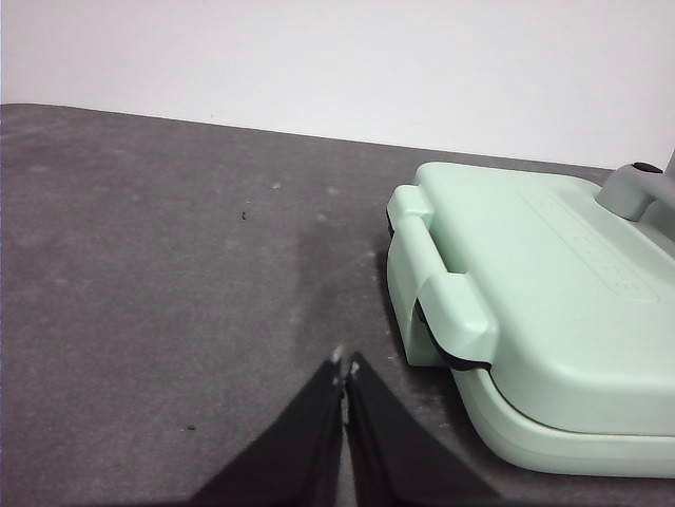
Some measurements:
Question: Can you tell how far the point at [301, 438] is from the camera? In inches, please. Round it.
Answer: 3

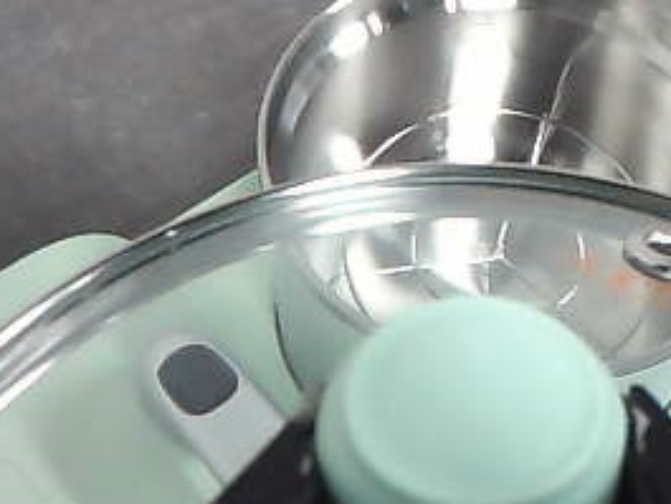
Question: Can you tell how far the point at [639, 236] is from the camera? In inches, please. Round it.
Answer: 7

